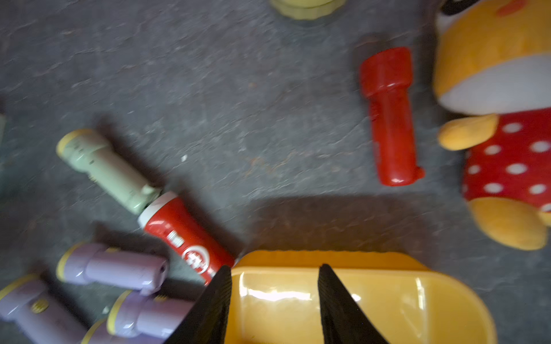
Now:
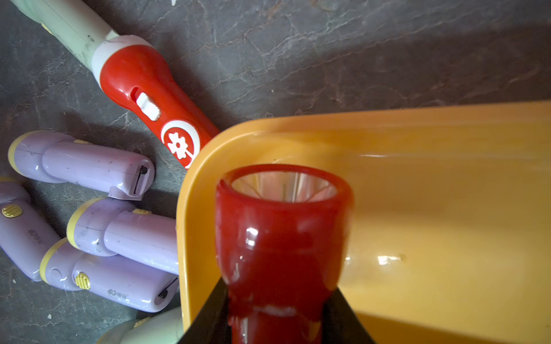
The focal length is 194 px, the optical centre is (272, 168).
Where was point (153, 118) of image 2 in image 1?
[179, 245]
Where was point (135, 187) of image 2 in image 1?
[157, 283]
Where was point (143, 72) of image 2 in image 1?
[173, 219]
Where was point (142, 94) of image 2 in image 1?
[172, 231]
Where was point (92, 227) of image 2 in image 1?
[128, 317]
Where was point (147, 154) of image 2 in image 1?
[161, 254]
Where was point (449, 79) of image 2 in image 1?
[338, 217]
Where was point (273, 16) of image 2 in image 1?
[247, 175]
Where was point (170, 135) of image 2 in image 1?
[189, 254]
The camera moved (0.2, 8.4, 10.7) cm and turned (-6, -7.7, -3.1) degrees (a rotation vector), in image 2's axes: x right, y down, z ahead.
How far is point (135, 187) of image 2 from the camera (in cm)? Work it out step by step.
Match in image 1: (157, 283)
Lens distortion: small, but non-square pixels can throw off triangulation
Estimated depth ≈ 16.6 cm
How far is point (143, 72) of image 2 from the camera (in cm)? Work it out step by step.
Match in image 1: (173, 219)
Lens distortion: small, but non-square pixels can throw off triangulation
Estimated depth ≈ 13.2 cm
